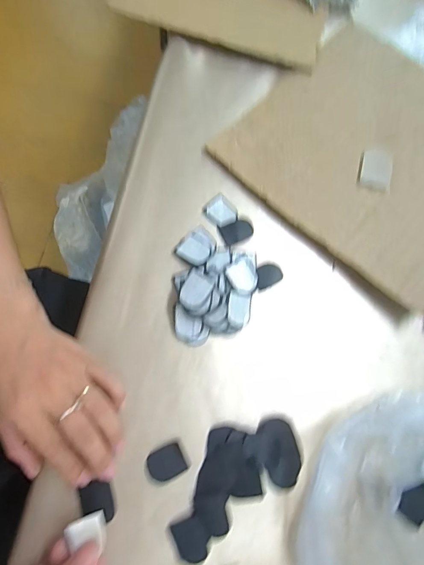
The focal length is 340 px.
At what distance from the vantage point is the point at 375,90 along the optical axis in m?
0.41

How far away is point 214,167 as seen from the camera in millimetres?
370

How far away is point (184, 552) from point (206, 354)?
6.13 inches

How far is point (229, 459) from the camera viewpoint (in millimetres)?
288

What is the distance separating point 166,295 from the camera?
1.072 ft

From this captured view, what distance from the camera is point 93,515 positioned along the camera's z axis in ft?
0.80

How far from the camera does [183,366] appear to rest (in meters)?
0.31

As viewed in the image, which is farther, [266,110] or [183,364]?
[266,110]

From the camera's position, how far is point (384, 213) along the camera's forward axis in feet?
1.18

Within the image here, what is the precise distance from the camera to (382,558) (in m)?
0.27

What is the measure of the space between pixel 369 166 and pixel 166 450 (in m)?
0.35

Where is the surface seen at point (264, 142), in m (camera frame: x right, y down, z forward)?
(0.059, -0.159, 0.381)

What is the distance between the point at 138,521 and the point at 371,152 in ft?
1.40

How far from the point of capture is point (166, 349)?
31.3 cm

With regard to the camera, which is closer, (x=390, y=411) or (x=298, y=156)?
(x=390, y=411)

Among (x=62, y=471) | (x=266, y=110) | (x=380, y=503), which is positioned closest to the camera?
(x=62, y=471)

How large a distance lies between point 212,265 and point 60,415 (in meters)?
0.18

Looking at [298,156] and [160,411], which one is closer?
[160,411]

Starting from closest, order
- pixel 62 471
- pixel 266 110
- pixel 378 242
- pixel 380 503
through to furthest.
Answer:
pixel 62 471, pixel 380 503, pixel 378 242, pixel 266 110

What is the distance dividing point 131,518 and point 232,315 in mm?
186

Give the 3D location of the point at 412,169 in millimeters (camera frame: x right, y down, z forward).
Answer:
(221, -125, 371)

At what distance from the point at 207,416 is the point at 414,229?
284 mm

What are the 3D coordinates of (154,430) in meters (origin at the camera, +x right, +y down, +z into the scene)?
(-0.050, 0.128, 0.292)
